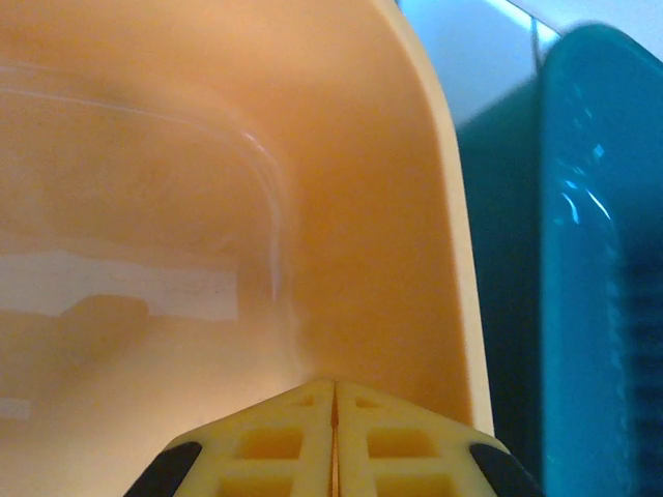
1. how much further is pixel x=566, y=455 than the orange tub at pixel x=342, y=207 from the cam
Reply in plain English.
Around 6.8cm deeper.
2. distance from camera to the teal tub at pixel x=591, y=259? Reply in plain English.
The depth is 21.8cm.
3. What depth does the camera see pixel x=604, y=148 at? Reply in plain English.
Maybe 19.0cm.
4. Pixel x=181, y=132 is how far from the camera? Reply in plain English.
Depth: 12.8cm.
5. Estimate the distance from the camera to pixel x=536, y=434. Reply in plain English.
Maybe 10.1cm.
6. what is distance of pixel x=656, y=399 to the camera
Reply in plain English.
Roughly 20.8cm from the viewpoint.
